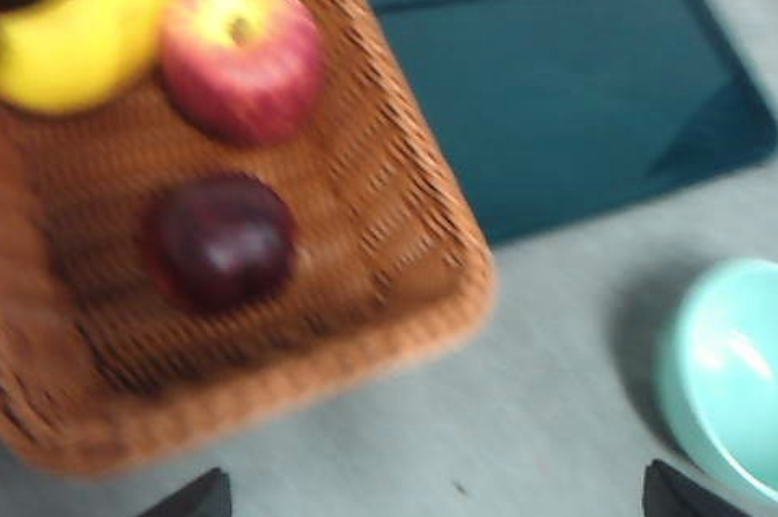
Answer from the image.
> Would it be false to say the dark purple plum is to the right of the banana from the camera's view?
No.
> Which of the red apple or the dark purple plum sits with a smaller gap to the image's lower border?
The dark purple plum.
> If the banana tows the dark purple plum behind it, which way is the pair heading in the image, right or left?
Left.
